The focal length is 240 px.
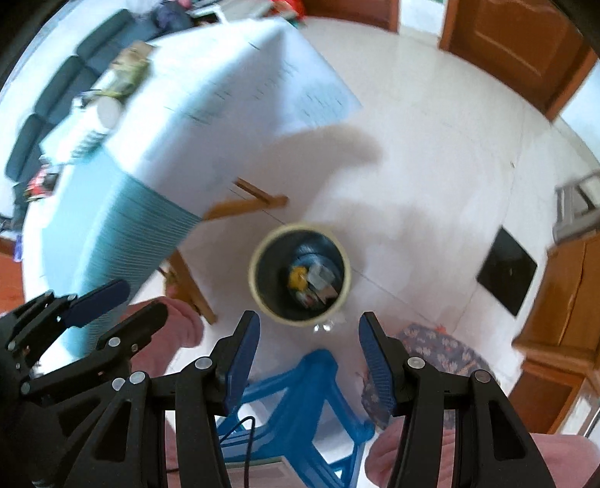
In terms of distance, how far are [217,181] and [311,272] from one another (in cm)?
55.0

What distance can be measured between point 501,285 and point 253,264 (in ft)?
3.18

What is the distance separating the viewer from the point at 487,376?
0.186 feet

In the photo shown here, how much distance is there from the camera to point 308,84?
30.8 cm

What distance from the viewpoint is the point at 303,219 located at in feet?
3.01

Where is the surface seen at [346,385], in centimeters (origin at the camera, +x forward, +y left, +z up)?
(75.4, -17.2, -53.0)

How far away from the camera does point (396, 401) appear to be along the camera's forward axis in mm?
60

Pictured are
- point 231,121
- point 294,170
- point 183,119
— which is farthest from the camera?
point 294,170

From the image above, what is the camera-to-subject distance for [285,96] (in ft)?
1.03

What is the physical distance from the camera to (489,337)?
2.172ft

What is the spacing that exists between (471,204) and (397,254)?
1.400 feet

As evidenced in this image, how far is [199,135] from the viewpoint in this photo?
0.772 ft

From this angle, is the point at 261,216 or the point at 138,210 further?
the point at 261,216

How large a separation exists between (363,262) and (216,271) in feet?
1.96

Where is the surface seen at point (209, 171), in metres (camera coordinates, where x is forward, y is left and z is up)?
(0.287, 0.121, 0.098)

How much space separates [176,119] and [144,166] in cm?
6.1

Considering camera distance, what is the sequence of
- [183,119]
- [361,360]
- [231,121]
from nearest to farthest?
[183,119] < [231,121] < [361,360]

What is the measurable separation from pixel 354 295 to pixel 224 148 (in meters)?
0.69

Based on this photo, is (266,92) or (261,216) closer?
(266,92)

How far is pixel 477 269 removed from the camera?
735mm

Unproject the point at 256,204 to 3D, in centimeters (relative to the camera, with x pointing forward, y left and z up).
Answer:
(75.1, 14.1, 13.1)

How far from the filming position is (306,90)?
1.039 ft
